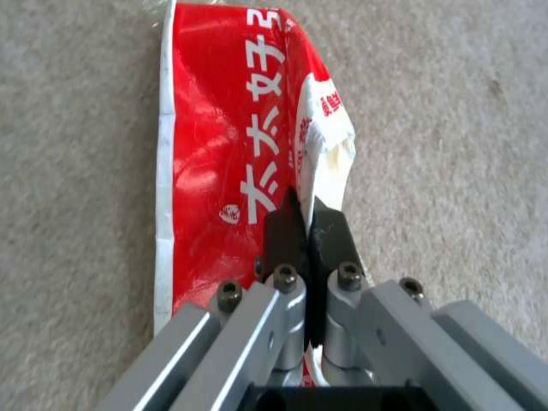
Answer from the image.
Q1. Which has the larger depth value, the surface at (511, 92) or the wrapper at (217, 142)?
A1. the surface at (511, 92)

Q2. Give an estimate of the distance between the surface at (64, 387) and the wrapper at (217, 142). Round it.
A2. about 10 centimeters

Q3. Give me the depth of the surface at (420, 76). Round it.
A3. about 24 centimeters

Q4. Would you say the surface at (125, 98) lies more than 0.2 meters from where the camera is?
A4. no

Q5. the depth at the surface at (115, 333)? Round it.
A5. about 13 centimeters

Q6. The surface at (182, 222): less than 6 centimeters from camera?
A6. no

